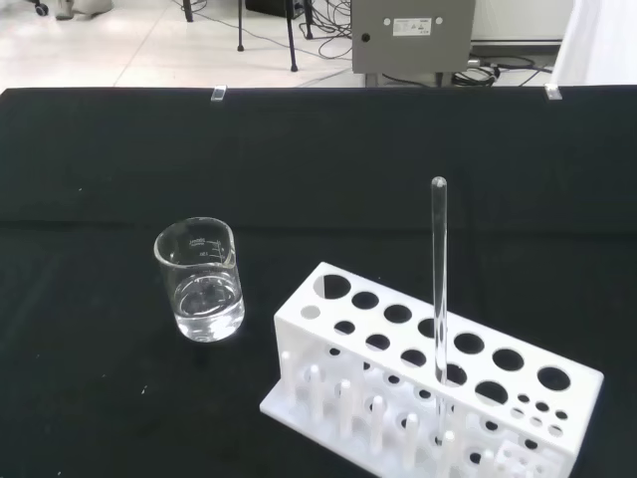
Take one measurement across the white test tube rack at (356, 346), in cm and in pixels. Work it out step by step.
True span: about 22.7 cm
Opposite edges: (277, 339), (575, 458)
Span in pixels = sqrt((575 - 277)^2 + (458 - 339)^2) = 321 px
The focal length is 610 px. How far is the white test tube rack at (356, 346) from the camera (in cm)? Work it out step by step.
Depth = focal length * true span / span in pixels = 610 * 22.7 / 321 = 43.1 cm
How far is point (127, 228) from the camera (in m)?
0.699
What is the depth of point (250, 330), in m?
0.575
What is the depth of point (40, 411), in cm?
51.4
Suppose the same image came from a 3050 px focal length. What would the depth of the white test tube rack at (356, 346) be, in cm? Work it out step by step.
Depth = focal length * true span / span in pixels = 3050 * 22.7 / 321 = 215.7 cm
